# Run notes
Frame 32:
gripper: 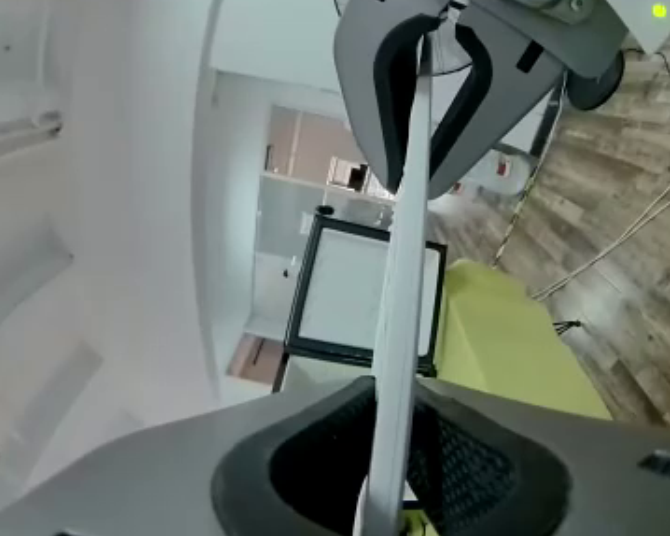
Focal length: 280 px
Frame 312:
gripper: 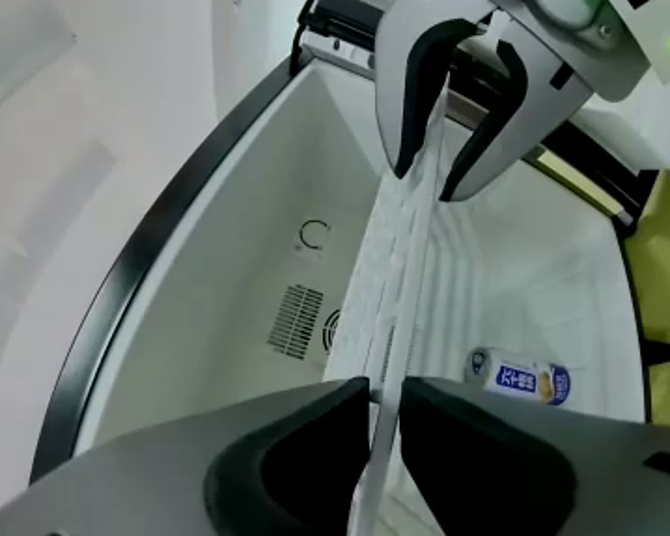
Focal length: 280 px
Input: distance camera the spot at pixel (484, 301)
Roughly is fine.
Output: Estimated at 0.41 metres.
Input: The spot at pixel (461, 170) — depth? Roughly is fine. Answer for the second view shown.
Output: It's roughly 0.13 metres from the lens.
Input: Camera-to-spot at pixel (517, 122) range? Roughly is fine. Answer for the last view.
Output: The spot at pixel (517, 122) sits about 0.10 metres away.
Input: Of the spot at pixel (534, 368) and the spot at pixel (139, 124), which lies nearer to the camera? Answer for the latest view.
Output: Closer: the spot at pixel (534, 368)
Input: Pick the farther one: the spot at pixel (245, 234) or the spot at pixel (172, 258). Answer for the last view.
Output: The more distant is the spot at pixel (245, 234).
